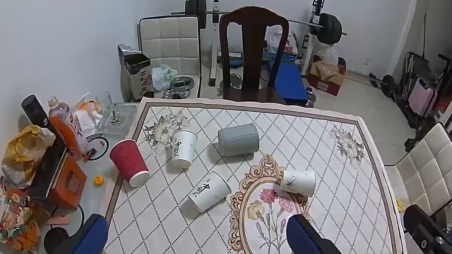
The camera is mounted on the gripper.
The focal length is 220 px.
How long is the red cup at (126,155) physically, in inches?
5.0 inches

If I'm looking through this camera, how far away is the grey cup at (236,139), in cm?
57.2 centimeters

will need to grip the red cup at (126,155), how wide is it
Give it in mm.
73 millimeters

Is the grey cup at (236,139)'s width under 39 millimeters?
nope

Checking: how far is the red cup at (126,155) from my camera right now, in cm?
55.0 centimeters

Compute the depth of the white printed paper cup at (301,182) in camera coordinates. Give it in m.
0.498 meters

